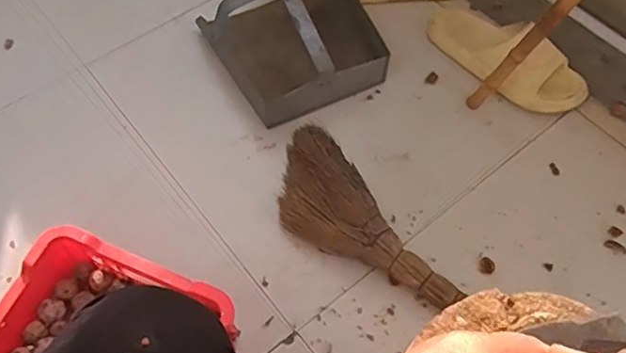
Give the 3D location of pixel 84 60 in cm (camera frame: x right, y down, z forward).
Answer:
(-40.3, -20.4, 100.6)

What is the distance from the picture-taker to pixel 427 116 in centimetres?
96.4

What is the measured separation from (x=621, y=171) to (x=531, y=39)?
0.279m

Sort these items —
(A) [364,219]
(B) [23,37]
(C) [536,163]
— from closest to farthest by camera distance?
1. (A) [364,219]
2. (C) [536,163]
3. (B) [23,37]

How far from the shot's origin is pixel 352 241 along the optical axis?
0.821 m

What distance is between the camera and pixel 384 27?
1044 mm

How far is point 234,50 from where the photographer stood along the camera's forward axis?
39.68 inches

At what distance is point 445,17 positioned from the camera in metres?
1.035

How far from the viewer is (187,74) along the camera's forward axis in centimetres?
100.3

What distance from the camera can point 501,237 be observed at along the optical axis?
2.802ft

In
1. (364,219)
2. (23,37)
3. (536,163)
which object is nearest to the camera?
(364,219)

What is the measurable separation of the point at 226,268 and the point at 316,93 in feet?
1.028

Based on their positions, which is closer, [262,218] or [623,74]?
[262,218]

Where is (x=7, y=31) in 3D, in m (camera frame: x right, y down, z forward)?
(-0.542, -0.258, 1.016)

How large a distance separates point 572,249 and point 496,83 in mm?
278

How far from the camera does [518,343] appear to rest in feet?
0.872

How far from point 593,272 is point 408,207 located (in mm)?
278

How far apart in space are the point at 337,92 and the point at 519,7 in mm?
416

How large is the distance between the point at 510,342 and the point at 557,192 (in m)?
0.694

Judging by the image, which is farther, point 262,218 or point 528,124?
point 528,124

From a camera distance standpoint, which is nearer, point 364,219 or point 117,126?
point 364,219

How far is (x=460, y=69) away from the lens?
1010mm

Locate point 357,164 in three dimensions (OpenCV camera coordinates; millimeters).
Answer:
(71, -19, 906)
